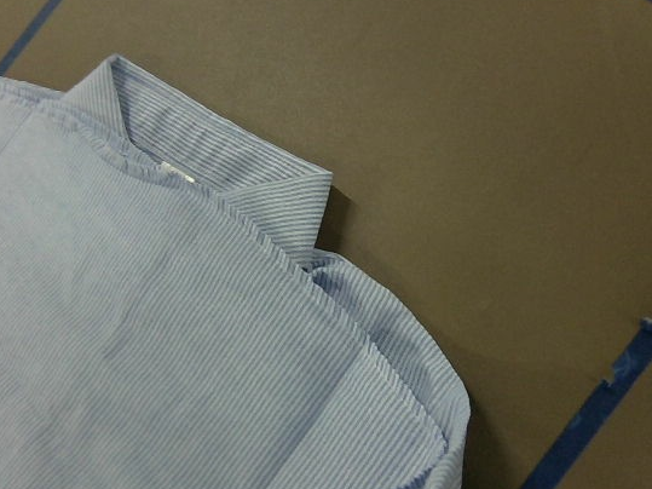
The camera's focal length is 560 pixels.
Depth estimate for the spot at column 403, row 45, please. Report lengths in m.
0.289
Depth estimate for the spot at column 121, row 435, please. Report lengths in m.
0.265
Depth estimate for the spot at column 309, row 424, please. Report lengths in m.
0.239
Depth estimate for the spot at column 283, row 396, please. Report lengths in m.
0.246
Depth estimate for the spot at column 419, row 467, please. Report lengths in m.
0.218
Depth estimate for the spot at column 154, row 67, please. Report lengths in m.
0.338
